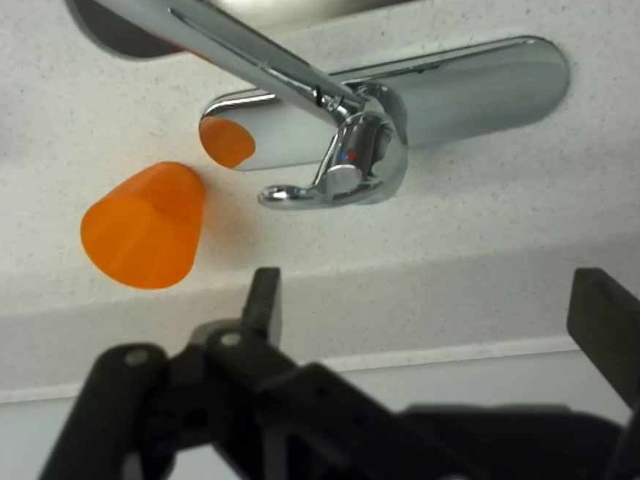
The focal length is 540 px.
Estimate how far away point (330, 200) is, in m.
0.225
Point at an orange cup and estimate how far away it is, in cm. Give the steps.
Pixel: (142, 225)
Edge pixels: (100, 269), (204, 192)
Span in the image = √((204 - 100)² + (269 - 192)²) = 129 px
Actual span ≈ 9.2 cm
Depth = focal length × actual span / span in the image = 540 × 9.2 / 129 = 38.5 cm
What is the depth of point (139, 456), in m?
0.090
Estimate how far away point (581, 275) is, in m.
0.154
